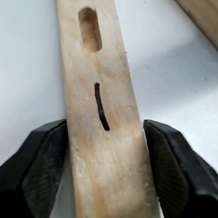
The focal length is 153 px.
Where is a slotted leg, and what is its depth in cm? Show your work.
Position in the image: (98, 102)
Opposite edges: (65, 101), (133, 94)
Size in the image = √((133 − 65)² + (101 − 94)²) = 68 px
Actual size ≈ 3.9 cm
Distance = focal length × actual size / size in the image = 153 × 3.9 / 68 = 8.8 cm
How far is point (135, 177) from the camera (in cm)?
7.7
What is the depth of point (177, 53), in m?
0.12
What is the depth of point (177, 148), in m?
0.06
